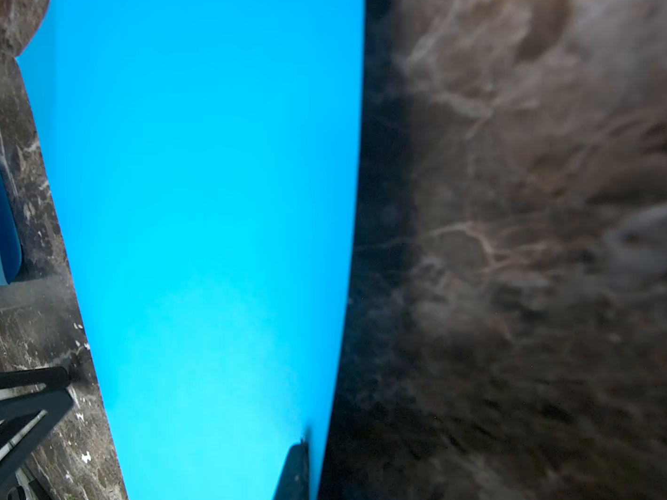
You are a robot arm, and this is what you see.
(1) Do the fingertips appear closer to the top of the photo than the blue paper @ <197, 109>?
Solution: No.
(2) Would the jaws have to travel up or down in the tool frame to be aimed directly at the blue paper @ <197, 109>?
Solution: Up.
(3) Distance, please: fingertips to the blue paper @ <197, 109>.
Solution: 101 millimetres.
